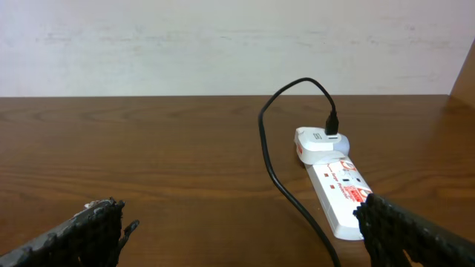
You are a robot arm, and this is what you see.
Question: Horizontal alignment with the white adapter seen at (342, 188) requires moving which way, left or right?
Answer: right

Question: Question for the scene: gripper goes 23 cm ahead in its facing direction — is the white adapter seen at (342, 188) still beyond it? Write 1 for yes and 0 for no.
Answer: 0

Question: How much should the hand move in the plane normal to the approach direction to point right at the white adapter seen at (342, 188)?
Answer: right: 13.4 cm, down: 11.9 cm

